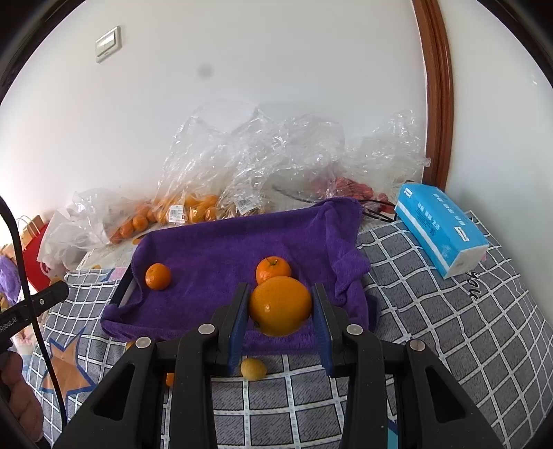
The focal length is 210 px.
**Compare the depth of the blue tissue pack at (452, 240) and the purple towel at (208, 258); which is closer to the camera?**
the blue tissue pack

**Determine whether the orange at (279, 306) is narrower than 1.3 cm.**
no

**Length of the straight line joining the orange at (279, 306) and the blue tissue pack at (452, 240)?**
23.2 cm

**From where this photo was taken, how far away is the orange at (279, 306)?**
9.9 cm

